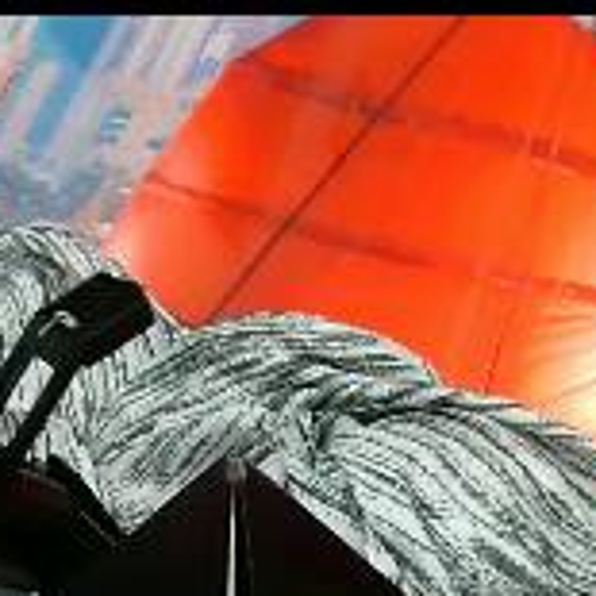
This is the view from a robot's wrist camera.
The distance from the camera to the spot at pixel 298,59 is 76.1 cm.
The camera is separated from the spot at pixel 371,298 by 63.0 cm.
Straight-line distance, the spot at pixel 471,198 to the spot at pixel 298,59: 21.3 cm.
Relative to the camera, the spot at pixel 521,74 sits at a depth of 67.6 cm.
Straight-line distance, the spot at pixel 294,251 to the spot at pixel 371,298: 7.7 cm.
